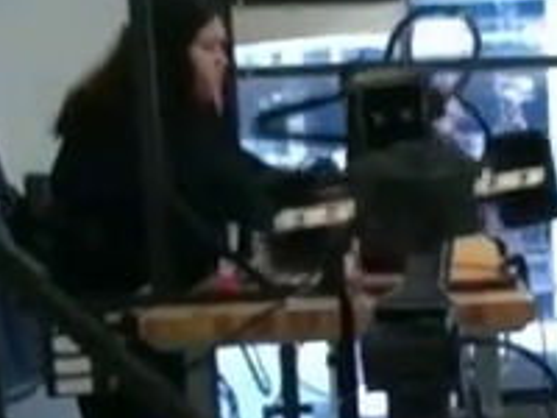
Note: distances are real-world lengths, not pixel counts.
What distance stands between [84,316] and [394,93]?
1.115 feet

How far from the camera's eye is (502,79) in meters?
4.548

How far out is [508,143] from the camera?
22.19 inches

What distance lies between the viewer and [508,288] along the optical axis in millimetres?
1806

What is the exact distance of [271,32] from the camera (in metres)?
4.797

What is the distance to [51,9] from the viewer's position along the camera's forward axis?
4126mm

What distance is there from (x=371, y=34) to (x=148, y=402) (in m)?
4.106

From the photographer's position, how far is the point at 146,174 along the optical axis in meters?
2.001

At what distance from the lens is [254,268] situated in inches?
80.95

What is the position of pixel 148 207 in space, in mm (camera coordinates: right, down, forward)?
(-256, 1, 2012)

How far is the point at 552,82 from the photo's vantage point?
448.9cm

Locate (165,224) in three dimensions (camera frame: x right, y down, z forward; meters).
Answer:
(-0.225, 0.036, 2.026)

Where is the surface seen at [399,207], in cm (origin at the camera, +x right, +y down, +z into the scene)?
(7.0, -0.1, 51.5)

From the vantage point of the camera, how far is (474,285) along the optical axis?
182.0 centimetres

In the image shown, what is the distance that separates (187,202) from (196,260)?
0.435 ft
